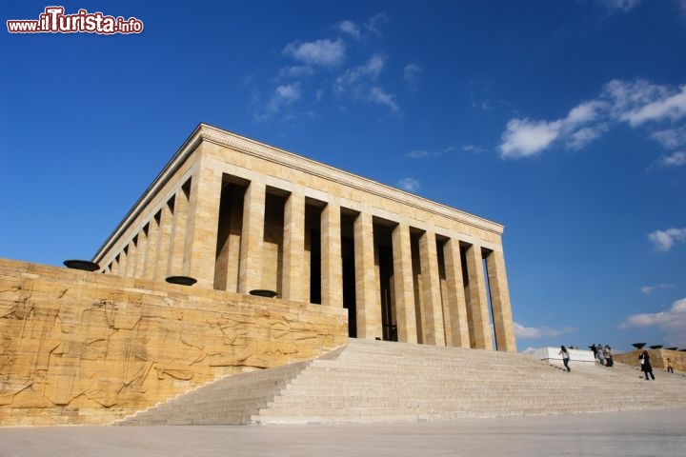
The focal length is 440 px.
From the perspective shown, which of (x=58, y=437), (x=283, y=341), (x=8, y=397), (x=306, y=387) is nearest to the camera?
(x=58, y=437)

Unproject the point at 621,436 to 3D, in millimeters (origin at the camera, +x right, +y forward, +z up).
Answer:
(1853, 2910, -1384)

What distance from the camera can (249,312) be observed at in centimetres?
1410

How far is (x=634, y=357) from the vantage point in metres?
27.6

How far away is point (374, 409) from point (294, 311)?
7374mm

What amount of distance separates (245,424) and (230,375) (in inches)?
255

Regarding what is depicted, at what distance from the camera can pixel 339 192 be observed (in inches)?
929

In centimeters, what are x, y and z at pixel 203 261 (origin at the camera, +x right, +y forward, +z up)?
(-576, 1805, -136)

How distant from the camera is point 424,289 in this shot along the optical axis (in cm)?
2578

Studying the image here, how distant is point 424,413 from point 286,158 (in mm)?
15947

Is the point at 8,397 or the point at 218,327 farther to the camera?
the point at 218,327

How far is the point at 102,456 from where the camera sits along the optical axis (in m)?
2.70

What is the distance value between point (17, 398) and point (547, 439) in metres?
11.9

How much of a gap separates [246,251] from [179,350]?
715 centimetres

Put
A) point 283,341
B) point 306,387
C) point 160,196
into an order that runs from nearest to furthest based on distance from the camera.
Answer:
point 306,387, point 283,341, point 160,196

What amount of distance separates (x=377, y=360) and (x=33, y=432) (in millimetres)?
8186

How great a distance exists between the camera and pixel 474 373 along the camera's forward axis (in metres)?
13.1

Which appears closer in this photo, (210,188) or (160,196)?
(210,188)

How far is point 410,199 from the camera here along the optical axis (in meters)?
26.3

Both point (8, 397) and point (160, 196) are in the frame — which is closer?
point (8, 397)

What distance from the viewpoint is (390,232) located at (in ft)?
90.8

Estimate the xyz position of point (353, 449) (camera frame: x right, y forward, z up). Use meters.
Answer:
(0.06, 2.64, -1.34)

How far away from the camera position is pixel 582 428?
4.09 metres
